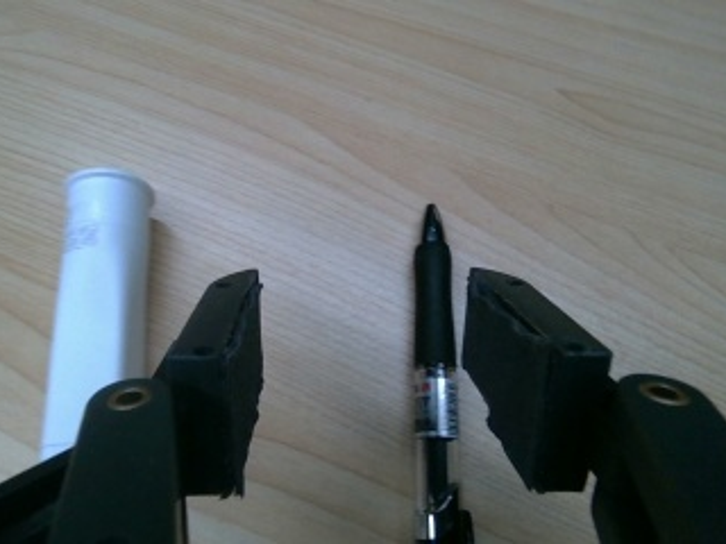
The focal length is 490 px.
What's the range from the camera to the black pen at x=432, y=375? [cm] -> Estimated at 14.0 cm.
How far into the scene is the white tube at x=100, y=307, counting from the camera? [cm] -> Looks like 12.5 cm.
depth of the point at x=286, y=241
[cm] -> I'd estimate 16.2 cm.
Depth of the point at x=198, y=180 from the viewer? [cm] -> That's 17.0 cm.
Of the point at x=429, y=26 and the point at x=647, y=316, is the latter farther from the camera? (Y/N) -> N
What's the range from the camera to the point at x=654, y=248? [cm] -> Estimated at 17.0 cm.
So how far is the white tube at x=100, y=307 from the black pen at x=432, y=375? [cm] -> Roughly 9.2 cm.
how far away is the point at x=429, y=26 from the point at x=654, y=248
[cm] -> 12.5 cm or so.
